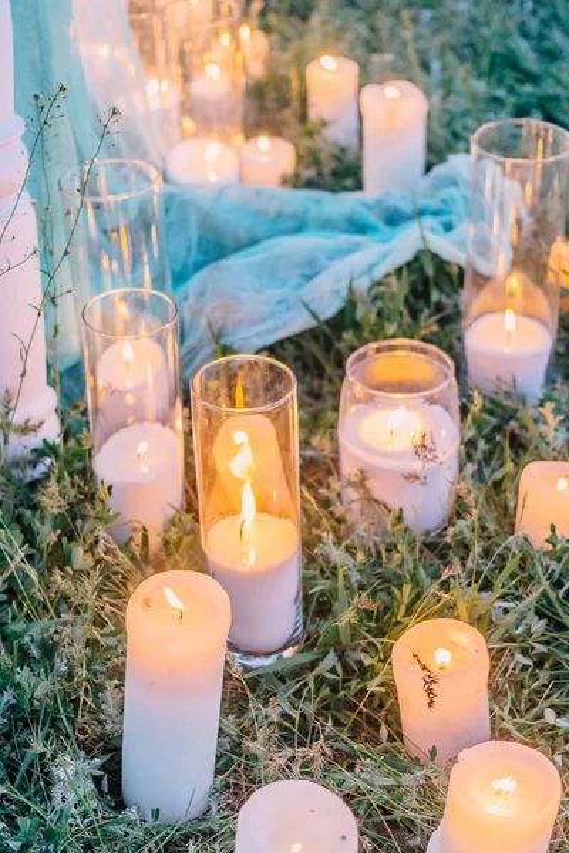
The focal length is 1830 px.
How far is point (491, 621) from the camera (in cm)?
147.7
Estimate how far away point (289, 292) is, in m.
1.84
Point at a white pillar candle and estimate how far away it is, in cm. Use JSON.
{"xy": [174, 694], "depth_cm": 127.5}
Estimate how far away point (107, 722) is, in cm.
136.3
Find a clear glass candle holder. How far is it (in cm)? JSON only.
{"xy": [252, 498], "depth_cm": 144.2}
